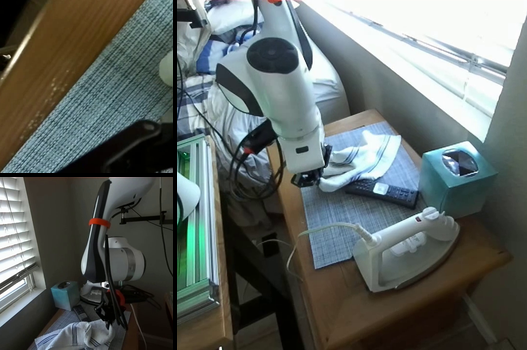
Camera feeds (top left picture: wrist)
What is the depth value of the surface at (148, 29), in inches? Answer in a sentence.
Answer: From the lens, the surface at (148, 29) is about 8.6 inches away.
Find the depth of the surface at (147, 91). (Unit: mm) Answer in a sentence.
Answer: From where the picture was taken, the surface at (147, 91) is about 232 millimetres away.
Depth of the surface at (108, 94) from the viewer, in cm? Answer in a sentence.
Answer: The camera sees the surface at (108, 94) at a depth of 23.4 centimetres.
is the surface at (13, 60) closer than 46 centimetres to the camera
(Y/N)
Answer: Y
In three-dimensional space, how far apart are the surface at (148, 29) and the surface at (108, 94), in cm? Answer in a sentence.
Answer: A straight line from the surface at (148, 29) to the surface at (108, 94) would be 6.5 centimetres long.
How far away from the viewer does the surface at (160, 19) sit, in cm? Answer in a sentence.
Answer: The surface at (160, 19) lies at roughly 21.6 centimetres from the camera.
